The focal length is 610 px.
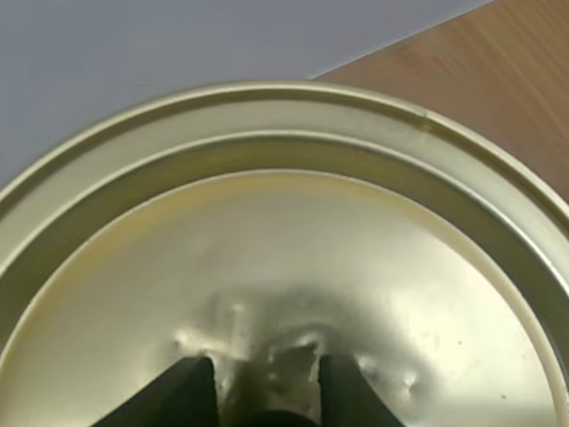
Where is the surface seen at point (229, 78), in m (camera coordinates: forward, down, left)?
(0.372, -0.080, 0.032)

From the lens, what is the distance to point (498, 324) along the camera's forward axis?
5.60 inches

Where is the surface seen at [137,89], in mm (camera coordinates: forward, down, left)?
(374, -73, 86)

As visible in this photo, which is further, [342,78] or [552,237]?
[342,78]

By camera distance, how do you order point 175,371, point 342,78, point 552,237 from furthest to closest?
point 342,78, point 552,237, point 175,371

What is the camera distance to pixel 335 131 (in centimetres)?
14.9

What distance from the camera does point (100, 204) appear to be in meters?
0.153

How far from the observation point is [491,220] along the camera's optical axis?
0.143m

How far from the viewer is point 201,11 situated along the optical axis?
1.285 ft

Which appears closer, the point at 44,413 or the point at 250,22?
the point at 44,413

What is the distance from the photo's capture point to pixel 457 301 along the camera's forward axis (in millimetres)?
144

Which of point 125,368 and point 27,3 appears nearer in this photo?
point 125,368

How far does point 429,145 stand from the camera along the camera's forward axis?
14.8 centimetres

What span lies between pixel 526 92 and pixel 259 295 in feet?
0.886

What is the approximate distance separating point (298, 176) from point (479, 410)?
0.072 metres

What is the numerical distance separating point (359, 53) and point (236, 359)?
0.268 meters

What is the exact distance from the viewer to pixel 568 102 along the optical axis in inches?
13.73

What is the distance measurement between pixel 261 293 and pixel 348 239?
2.5cm

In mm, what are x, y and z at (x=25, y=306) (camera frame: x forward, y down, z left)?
(151, 23, 62)

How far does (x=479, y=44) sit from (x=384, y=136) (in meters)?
0.255

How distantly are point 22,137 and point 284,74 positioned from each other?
155 millimetres

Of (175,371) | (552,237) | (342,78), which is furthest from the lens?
(342,78)

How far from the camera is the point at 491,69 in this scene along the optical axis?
362mm
